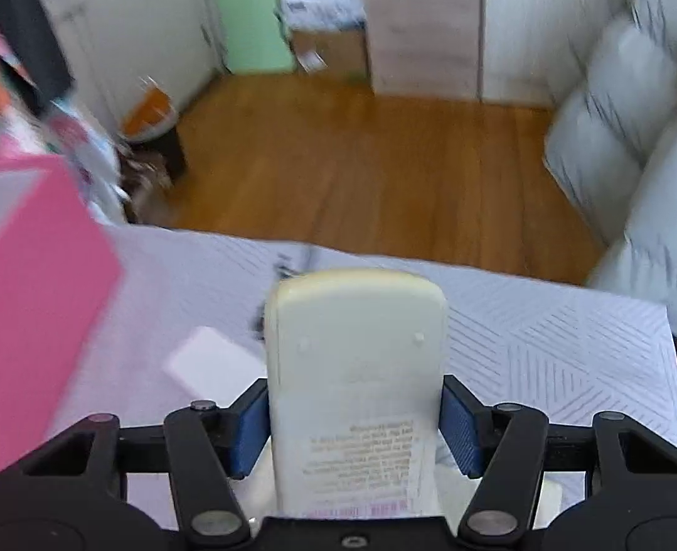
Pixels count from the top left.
**Find the depth of the point at (130, 527). Measure in mm.**
Roughly 53 millimeters.

**Find the depth of the point at (567, 362). Measure in mm.**
Roughly 252 millimeters.

**Find the depth of the point at (323, 235). Measure in mm.**
Roughly 1396 millimeters.

**Find the depth of the point at (428, 484). Measure in mm.**
Roughly 125 millimeters.

